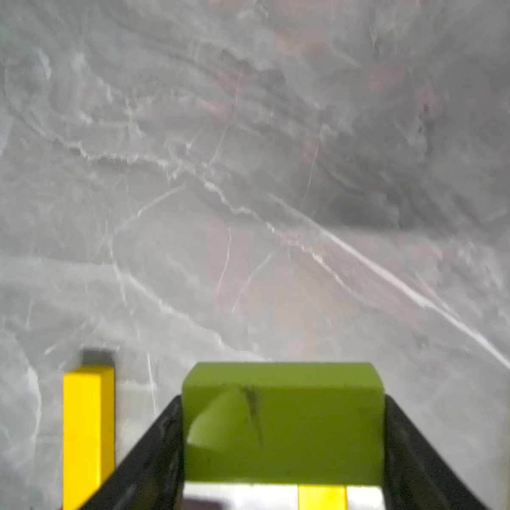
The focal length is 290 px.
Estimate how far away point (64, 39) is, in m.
0.230
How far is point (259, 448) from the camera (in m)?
0.082
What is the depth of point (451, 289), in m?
0.182
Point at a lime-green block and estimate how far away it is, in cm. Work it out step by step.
Pixel: (279, 422)
Endpoints: (183, 423), (383, 424)
Span in pixels = sqrt((383 - 183)^2 + (424 - 423)^2) = 200 px
Real span: about 5.7 cm
Distance from the camera = focal length * real span / span in pixels = 290 * 5.7 / 200 = 8.3 cm
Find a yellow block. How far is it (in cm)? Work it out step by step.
Pixel: (87, 383)
Endpoints: (63, 438), (114, 438)
Span in pixels = 114 - 63 = 51 px
Real span: about 3.4 cm
Distance from the camera = focal length * real span / span in pixels = 290 * 3.4 / 51 = 19.3 cm
